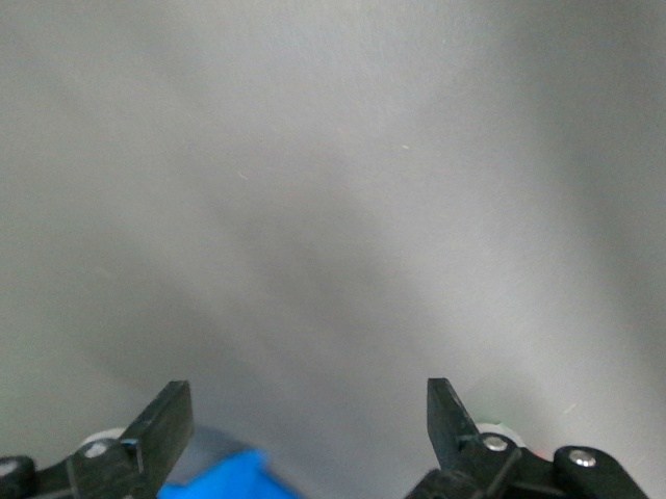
> What depth does the camera see the spot at pixel (110, 122) at? A rough figure will do.
~32 cm
> How far is the spot at pixel (133, 336) located from the spot at pixel (110, 122)? A rough figure will do.
~20 cm
> how far away is the spot at pixel (133, 336) from the camera in this shot
A rough figure will do.
~39 cm
> The spot at pixel (122, 456) and the spot at pixel (297, 58): how much farther off is the second one? A rough figure will do.
~20 cm
> What distance separates the spot at pixel (634, 191) from the camera? A rough figure will do.
~35 cm
> Distance of the spot at pixel (538, 243) from the lens? A rough figure will do.
~36 cm
